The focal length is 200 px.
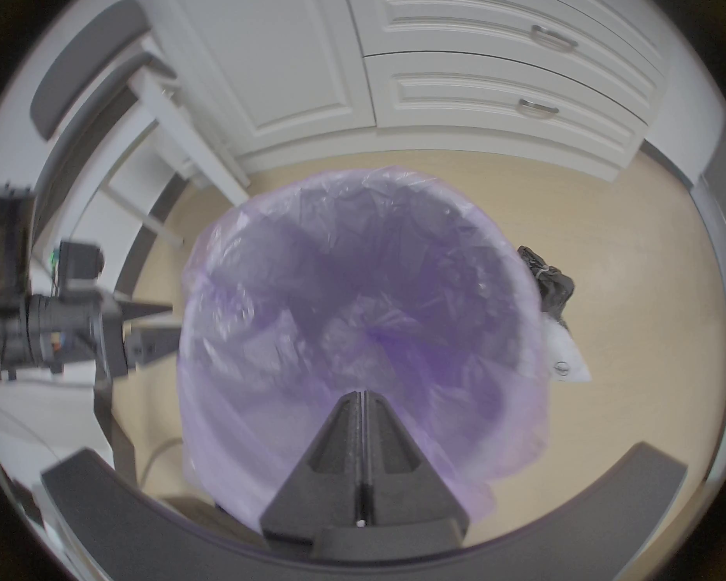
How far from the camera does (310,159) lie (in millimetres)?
558

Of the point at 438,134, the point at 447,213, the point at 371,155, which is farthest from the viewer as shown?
the point at 371,155

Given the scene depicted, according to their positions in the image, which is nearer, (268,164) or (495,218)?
(495,218)

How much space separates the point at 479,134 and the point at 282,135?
0.54m

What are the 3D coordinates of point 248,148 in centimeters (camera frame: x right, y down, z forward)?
(-35.9, -44.5, 49.7)

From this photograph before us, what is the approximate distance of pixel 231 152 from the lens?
502mm

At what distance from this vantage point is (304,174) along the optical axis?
1.766 ft

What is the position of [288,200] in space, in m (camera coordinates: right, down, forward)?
(-0.055, -0.066, 0.136)

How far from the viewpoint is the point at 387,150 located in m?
0.51

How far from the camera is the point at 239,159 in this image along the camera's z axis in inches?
21.42

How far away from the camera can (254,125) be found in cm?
42.2

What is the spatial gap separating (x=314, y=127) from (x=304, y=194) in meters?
0.48

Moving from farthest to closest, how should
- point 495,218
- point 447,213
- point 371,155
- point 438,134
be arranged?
point 371,155 > point 438,134 > point 495,218 > point 447,213

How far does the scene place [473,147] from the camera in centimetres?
43.8

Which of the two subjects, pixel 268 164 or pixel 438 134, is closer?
pixel 438 134

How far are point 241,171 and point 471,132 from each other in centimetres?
68.4

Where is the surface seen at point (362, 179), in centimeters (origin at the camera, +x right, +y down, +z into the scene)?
(0.0, -7.6, 12.9)

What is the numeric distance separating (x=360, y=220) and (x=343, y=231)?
2.0 centimetres

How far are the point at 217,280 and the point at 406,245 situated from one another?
0.15m

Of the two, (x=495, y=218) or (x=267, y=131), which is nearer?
(x=495, y=218)

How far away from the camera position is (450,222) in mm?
121

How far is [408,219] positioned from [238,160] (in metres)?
0.73

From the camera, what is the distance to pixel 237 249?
13.4 cm
